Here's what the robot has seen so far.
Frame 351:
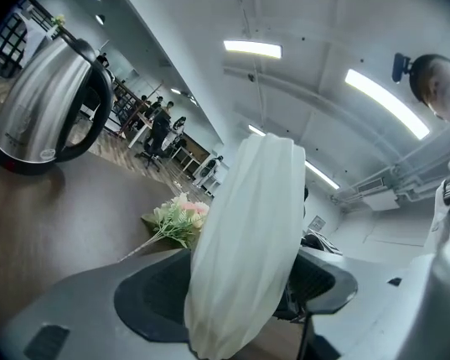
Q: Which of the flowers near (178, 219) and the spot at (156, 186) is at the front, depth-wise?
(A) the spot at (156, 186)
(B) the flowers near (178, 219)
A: (B)
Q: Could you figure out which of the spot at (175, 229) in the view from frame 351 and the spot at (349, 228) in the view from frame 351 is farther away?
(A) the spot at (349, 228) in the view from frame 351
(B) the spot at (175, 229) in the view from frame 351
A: (A)
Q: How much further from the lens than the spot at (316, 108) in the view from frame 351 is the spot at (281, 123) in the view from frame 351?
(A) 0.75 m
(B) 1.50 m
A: (B)
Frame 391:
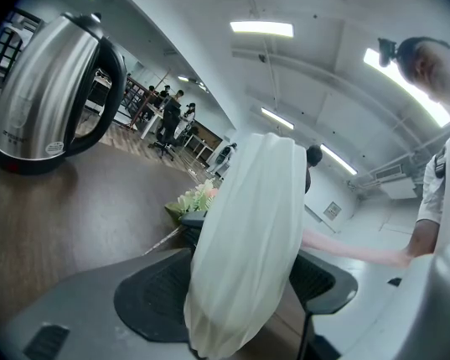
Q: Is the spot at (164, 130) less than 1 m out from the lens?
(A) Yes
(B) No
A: (B)
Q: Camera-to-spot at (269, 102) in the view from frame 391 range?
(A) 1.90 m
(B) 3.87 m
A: (B)
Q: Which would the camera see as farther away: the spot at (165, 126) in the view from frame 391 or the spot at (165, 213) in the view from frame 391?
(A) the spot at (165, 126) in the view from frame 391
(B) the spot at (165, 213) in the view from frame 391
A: (A)
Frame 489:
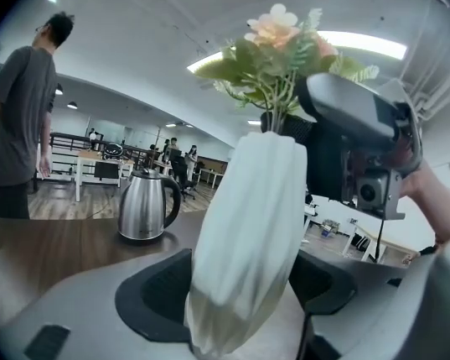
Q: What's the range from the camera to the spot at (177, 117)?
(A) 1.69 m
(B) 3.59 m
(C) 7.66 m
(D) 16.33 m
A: (B)
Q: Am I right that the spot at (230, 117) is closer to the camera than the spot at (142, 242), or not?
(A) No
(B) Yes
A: (A)
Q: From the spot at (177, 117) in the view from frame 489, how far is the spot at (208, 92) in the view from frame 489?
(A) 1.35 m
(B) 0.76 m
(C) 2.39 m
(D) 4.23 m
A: (A)
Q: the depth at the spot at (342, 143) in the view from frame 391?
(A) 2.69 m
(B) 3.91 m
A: (A)
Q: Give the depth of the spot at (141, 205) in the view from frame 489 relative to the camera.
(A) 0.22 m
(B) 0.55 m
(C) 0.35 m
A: (C)
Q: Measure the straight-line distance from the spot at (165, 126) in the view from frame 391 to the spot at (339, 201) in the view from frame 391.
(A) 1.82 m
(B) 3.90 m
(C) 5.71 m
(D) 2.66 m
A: (C)
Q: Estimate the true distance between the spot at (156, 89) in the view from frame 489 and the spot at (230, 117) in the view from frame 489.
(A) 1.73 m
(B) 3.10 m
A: (B)
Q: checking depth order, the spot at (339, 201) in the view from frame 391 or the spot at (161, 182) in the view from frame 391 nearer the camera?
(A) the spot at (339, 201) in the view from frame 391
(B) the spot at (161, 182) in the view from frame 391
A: (B)
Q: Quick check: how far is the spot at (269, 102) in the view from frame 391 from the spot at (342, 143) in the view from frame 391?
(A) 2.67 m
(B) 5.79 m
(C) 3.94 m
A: (A)
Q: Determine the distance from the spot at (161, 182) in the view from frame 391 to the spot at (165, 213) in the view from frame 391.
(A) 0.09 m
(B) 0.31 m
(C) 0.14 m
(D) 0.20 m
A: (C)
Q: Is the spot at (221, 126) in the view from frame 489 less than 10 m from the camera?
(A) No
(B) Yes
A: (B)
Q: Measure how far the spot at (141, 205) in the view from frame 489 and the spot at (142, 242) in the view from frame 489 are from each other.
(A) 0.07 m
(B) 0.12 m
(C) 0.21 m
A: (B)
